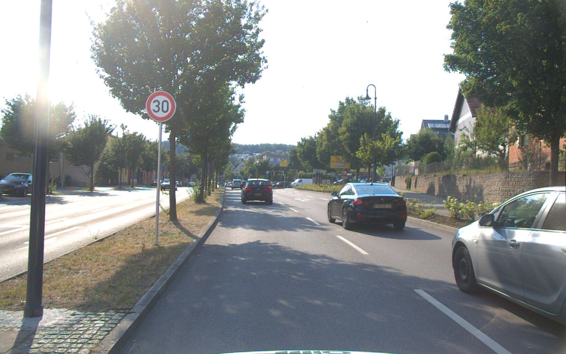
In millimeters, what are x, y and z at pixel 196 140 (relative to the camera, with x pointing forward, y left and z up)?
(23698, 4537, 1611)

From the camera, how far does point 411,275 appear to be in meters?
7.47

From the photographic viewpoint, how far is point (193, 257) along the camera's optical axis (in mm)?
8992

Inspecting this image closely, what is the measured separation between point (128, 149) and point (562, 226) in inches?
2467

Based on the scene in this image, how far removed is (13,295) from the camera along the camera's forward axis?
5.48 meters

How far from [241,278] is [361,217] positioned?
257 inches

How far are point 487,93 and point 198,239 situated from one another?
8067mm

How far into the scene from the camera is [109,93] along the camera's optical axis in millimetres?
13478

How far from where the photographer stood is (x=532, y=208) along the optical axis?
5.20m

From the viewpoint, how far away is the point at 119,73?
13209 mm

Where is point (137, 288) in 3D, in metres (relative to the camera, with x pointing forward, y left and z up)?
(5.99, 1.89, -1.37)

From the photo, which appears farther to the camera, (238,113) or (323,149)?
(323,149)

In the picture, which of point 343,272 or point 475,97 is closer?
point 343,272

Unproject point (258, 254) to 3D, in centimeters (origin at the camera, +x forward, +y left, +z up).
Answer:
(940, 57, -152)

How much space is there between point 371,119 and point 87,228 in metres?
25.8

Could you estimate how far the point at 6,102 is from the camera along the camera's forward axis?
35.8 m

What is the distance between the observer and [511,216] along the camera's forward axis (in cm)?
547

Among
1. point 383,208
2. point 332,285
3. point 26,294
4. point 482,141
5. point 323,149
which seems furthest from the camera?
point 323,149

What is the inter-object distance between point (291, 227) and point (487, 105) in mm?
6582

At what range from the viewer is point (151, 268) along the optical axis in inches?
286

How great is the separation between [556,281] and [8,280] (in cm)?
653

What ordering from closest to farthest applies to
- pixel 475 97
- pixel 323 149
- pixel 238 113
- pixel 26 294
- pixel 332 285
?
pixel 26 294
pixel 332 285
pixel 475 97
pixel 238 113
pixel 323 149
